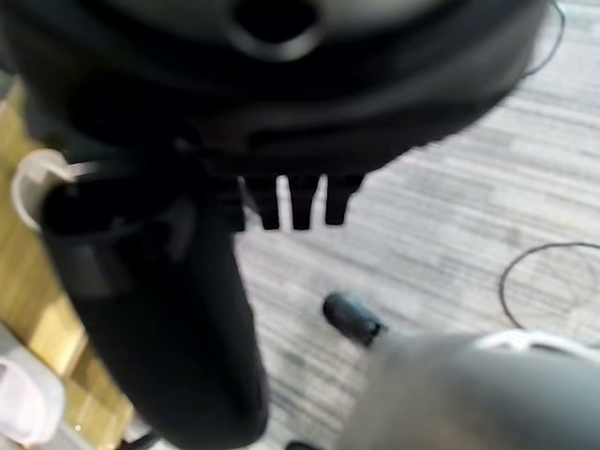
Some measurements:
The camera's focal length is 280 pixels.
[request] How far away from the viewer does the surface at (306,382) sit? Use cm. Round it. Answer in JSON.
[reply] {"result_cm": 55}
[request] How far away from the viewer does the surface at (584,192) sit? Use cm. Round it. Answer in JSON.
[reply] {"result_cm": 51}
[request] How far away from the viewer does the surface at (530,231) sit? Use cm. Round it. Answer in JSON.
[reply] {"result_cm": 52}
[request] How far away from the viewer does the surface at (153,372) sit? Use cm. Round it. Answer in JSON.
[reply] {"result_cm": 8}
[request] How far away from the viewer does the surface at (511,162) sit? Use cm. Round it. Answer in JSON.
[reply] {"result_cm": 55}
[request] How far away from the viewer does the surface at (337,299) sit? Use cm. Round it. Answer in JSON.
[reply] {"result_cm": 55}
